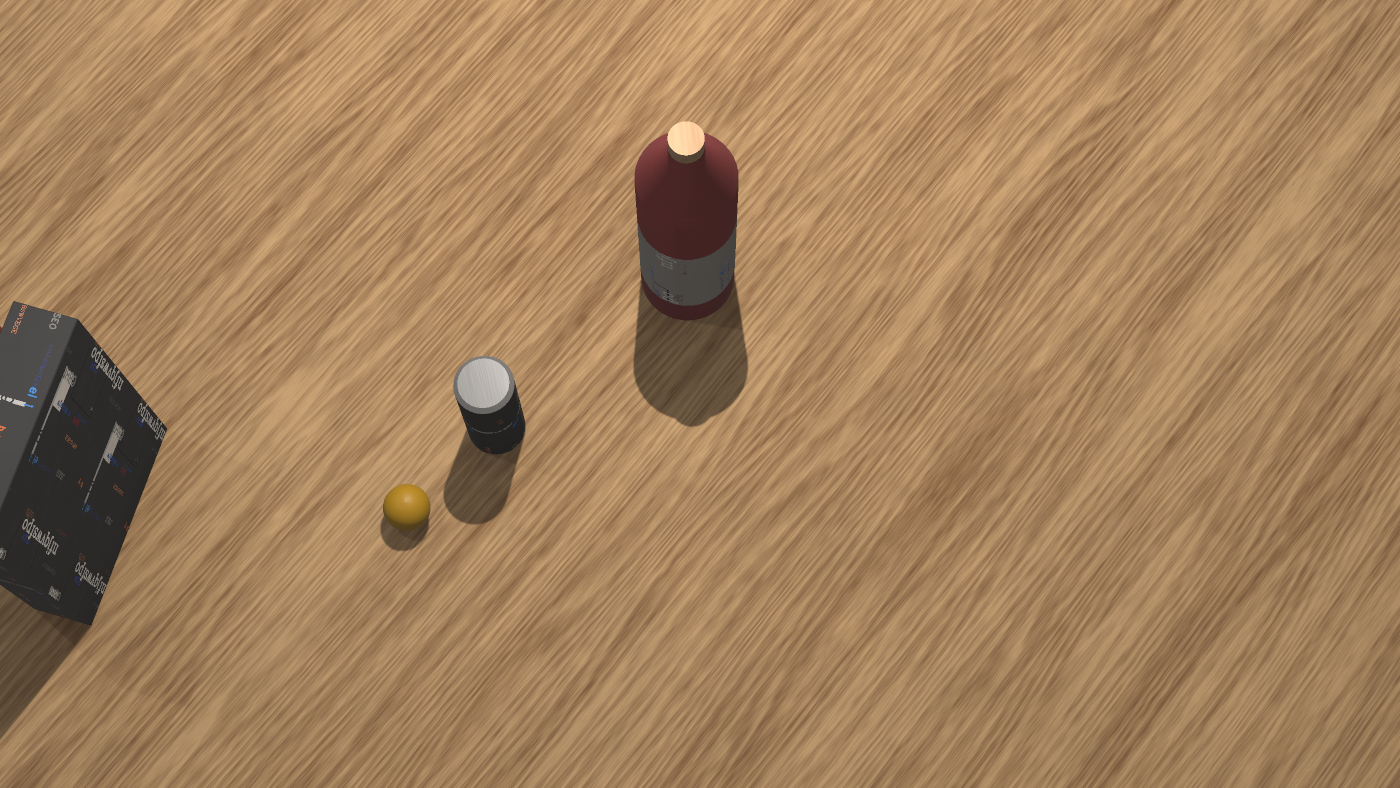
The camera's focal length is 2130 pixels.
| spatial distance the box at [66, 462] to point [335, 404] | 30 centimetres |
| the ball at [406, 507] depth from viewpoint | 190 centimetres |
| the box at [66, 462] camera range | 174 centimetres |
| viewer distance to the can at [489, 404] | 183 centimetres |
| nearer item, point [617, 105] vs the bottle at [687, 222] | the bottle at [687, 222] |
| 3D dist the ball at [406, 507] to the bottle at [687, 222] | 37 centimetres |
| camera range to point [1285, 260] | 202 centimetres |
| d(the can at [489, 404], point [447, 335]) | 18 centimetres |
